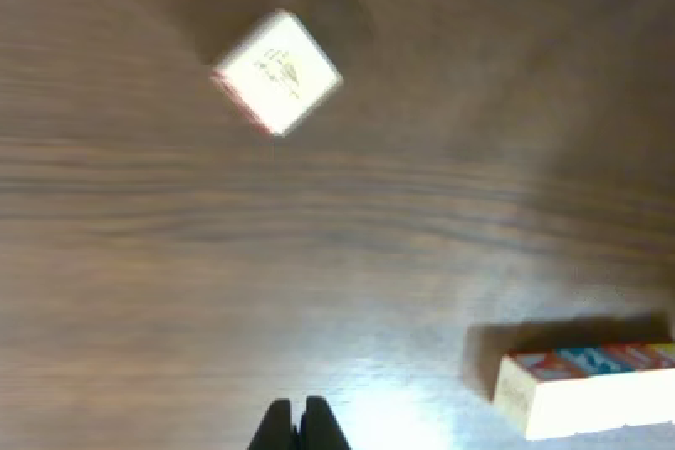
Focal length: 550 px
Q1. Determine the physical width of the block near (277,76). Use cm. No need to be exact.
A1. Somewhere near 3 centimetres.

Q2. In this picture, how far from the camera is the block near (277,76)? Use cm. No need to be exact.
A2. That's 19 centimetres.

